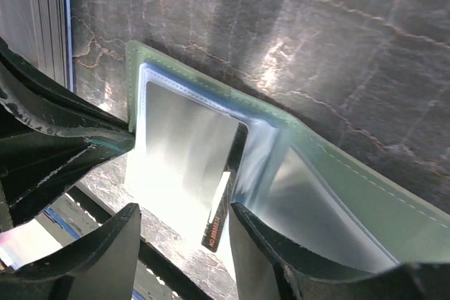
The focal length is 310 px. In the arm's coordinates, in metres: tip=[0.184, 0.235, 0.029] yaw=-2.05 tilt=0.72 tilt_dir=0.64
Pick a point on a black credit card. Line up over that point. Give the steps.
Black credit card: pixel (216, 222)
Spot straight below the gripper: (208, 189)
Error right in the picture ≈ 0.006 m
Error up in the picture ≈ -0.020 m
Picture right, in the arm's axes = (cos(yaw), sin(yaw)) = (cos(-2.05), sin(-2.05)) = (-0.461, -0.887)
Picture up, in the arm's axes = (-sin(yaw), cos(yaw)) = (0.887, -0.461)
Move = error right × picture right + error up × picture up = 0.006 × (-0.461, -0.887) + (-0.020) × (0.887, -0.461) = (-0.021, 0.004) m
Target = tip + move = (0.184, 0.235) + (-0.021, 0.004) = (0.163, 0.239) m
Distance to move = √((-0.021)² + 0.004²) = 0.021 m
Lined up before moving (within 0.02 m)? 0.021 ≥ 0.02, so no
